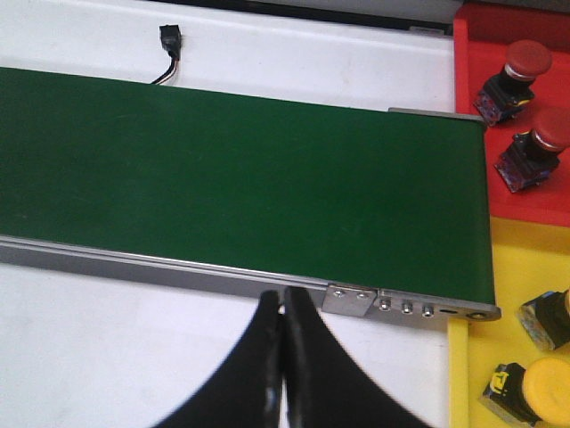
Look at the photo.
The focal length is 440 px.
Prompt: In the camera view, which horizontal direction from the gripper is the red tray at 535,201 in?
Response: right

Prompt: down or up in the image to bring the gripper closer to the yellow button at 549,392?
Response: down

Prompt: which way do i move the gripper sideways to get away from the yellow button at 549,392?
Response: left

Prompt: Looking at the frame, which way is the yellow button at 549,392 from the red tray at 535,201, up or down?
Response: down

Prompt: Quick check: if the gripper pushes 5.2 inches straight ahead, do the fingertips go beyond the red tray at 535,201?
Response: no

